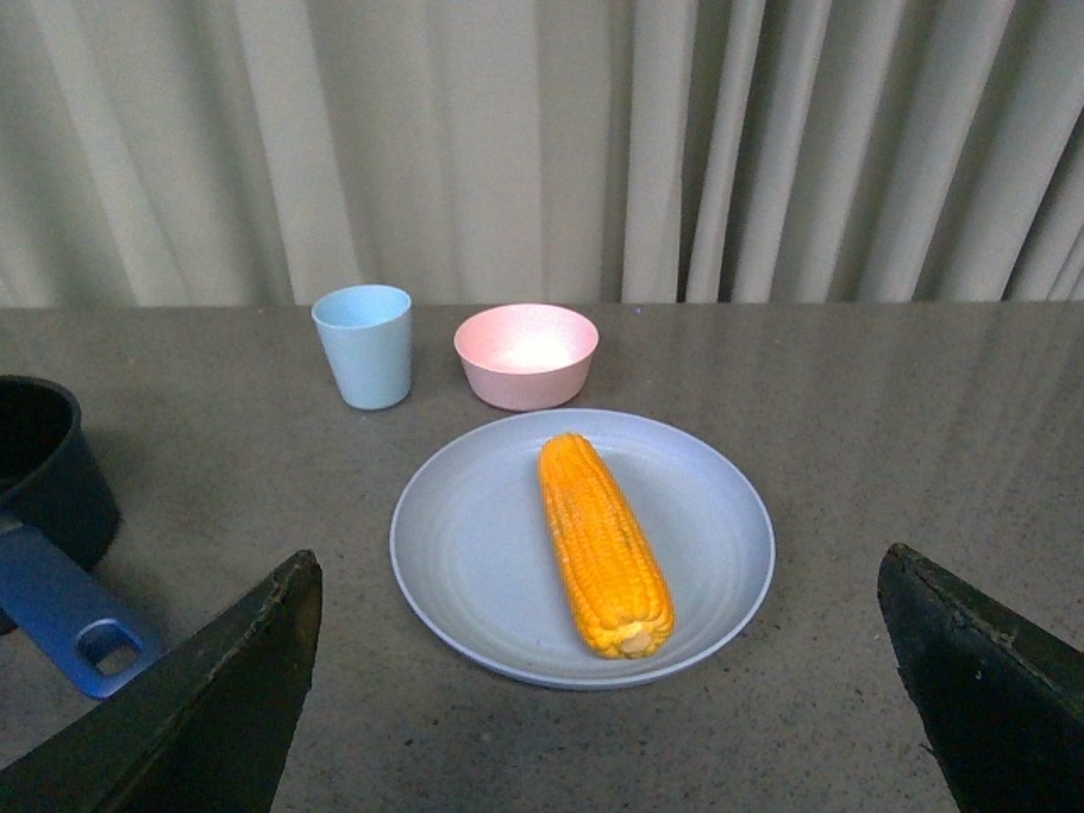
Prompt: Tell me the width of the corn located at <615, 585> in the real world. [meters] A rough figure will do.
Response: 0.05 m.

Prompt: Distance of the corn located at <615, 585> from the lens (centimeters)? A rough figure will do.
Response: 33 cm.

